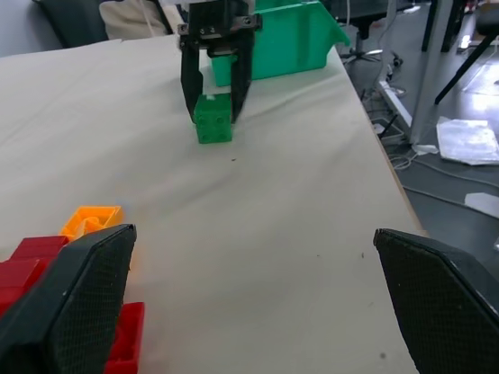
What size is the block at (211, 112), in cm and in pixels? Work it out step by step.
True size ≈ 4.3 cm
Edge pixels: (211, 96), (213, 143)
Size in pixels = sqrt((213 - 211)^2 + (143 - 96)^2) = 47 px
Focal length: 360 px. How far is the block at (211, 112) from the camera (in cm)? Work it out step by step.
Distance from the camera = focal length * true size / size in pixels = 360 * 4.3 / 47 = 32.9 cm
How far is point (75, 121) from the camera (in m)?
0.459
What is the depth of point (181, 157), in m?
0.334
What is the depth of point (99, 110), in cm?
47.9
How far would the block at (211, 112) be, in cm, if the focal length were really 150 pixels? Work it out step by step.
Distance from the camera = focal length * true size / size in pixels = 150 * 4.3 / 47 = 13.7 cm
